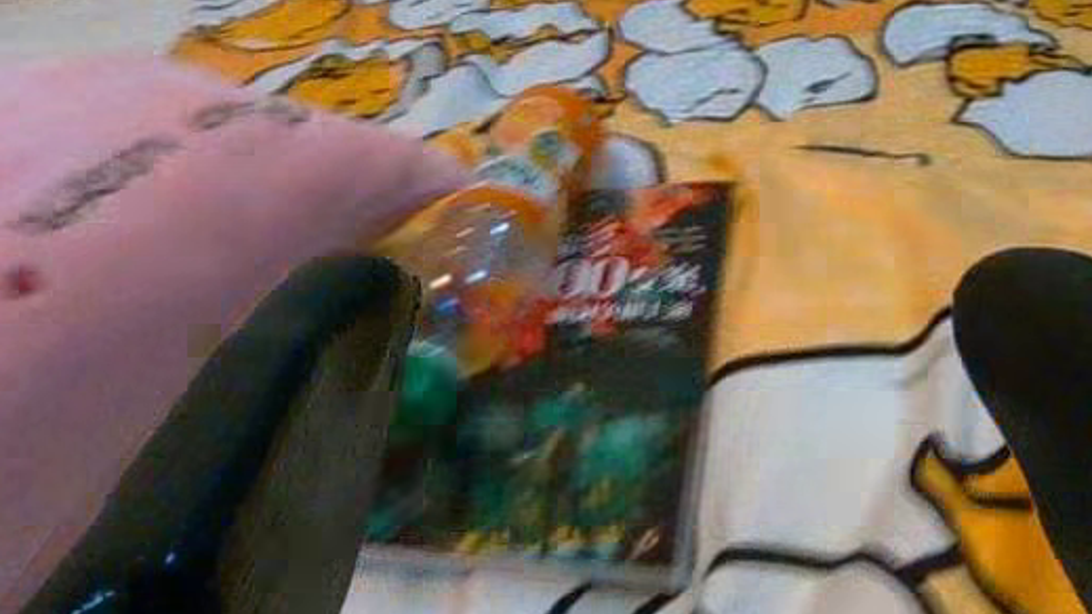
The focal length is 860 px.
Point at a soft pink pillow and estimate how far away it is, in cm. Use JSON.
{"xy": [135, 200], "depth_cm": 29.3}
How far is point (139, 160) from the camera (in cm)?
30.4
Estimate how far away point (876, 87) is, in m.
0.587
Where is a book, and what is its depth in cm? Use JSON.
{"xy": [562, 463], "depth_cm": 31.4}
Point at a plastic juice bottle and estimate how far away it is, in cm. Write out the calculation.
Pixel: (482, 244)
Edge pixels: (421, 214), (546, 292)
Apparent size = sqrt((546 - 421)**2 + (292 - 214)**2) = 147 px
Real size ~ 6.5 cm
Distance = focal length * real size / apparent size = 860 * 6.5 / 147 = 38.0 cm
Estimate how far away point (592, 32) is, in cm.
73.6
